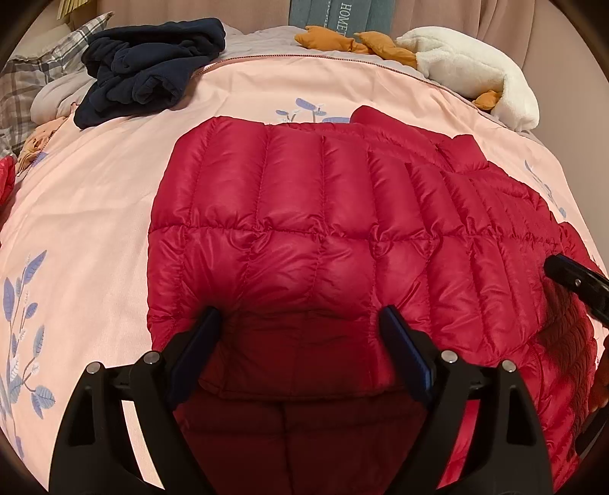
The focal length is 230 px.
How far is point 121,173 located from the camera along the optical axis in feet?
0.612

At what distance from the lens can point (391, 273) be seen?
0.356 feet

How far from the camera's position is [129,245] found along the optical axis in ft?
0.456

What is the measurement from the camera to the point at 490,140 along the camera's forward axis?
13.67 inches

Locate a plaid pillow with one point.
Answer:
[34, 76]

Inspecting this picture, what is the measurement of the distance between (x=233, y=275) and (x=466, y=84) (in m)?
0.703

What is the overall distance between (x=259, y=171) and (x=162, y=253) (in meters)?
0.064

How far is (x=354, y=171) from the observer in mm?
134

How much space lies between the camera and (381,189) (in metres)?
0.132

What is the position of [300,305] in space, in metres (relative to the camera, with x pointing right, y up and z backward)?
(-0.001, -0.025, -0.100)

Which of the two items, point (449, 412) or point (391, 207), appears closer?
point (449, 412)

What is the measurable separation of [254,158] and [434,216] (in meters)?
0.111

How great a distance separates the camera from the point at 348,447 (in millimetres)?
69

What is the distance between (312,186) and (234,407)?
0.368 ft

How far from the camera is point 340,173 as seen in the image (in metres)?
0.130

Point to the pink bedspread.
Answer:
[95,198]

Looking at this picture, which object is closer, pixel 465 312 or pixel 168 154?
pixel 465 312

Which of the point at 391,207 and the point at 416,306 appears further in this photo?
the point at 391,207

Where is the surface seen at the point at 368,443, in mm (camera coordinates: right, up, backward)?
(28, -82, -70)

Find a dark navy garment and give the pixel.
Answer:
[148,68]
